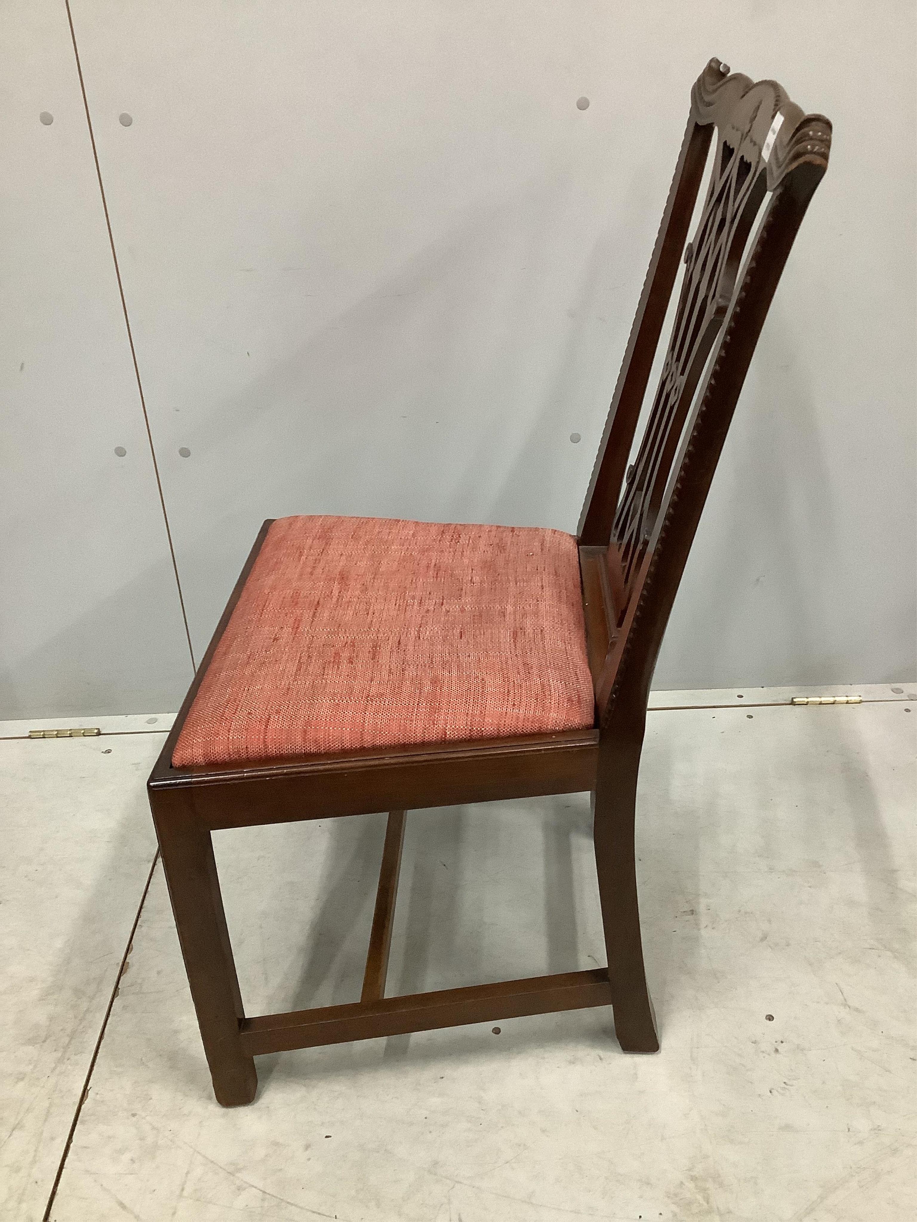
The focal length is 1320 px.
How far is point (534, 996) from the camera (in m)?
1.332
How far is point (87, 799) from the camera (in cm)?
182.5
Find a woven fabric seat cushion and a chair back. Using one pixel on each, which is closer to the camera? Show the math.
Woven fabric seat cushion: at (392, 642), depth ~ 128.3 cm
Chair back: at (697, 352), depth ~ 114.3 cm
Comparison: 114.3 < 128.3
Answer: chair back
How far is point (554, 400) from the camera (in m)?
1.757
